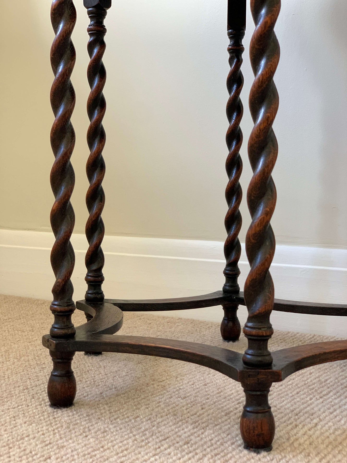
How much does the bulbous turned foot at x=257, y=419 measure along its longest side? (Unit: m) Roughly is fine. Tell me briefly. Roughly 0.09 metres at its longest.
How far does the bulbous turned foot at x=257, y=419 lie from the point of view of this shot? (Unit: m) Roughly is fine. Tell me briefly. About 0.95 metres.
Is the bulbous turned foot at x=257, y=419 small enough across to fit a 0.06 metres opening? Yep.
